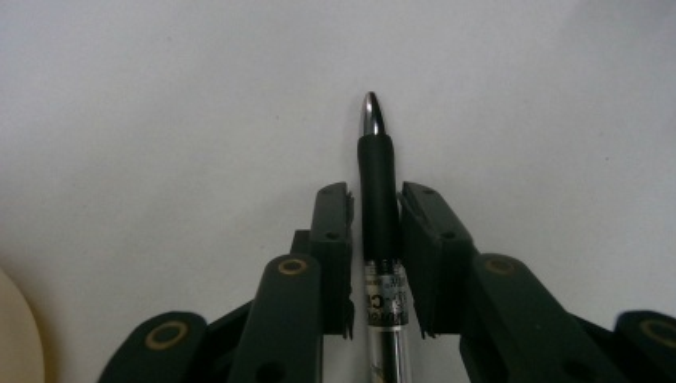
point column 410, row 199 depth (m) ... 0.089
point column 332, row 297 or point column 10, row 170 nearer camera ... point column 332, row 297
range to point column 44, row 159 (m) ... 0.119
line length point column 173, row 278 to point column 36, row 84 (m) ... 0.088
